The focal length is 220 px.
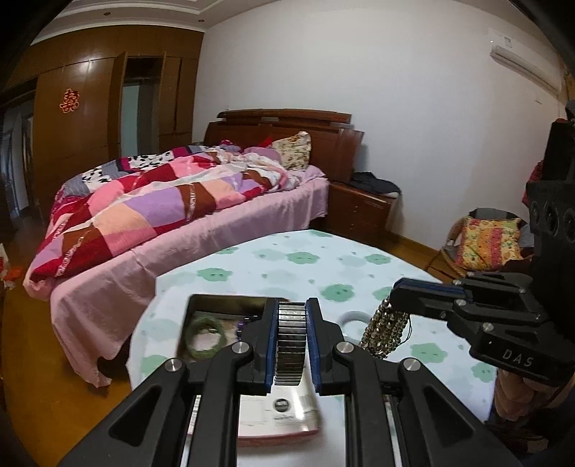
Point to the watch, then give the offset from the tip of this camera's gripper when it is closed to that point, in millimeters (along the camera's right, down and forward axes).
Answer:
(291,341), offset (1, 12, -28)

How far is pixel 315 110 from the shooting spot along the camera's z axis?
178.0cm

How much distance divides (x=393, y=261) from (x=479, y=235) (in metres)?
0.91

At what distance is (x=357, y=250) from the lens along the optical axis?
524 millimetres

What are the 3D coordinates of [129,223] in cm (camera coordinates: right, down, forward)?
(-60.1, -9.1, 66.8)

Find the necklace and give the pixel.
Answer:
(386, 332)

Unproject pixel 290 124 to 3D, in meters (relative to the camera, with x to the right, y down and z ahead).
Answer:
(0.006, -1.182, 1.898)

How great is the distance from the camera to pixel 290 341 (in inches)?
4.05

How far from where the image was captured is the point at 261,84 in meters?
2.06

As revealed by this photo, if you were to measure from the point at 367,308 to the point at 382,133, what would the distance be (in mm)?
1803

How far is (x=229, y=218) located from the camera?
1.02 meters

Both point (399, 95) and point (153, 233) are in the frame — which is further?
point (399, 95)

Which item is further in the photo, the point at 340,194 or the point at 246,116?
the point at 246,116

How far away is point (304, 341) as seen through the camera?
10.2 cm

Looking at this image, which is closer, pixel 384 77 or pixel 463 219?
pixel 463 219

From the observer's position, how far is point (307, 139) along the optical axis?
5.758ft

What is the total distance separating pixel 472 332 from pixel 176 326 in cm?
33.6

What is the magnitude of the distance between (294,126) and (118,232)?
178.6cm

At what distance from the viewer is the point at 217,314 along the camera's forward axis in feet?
1.02
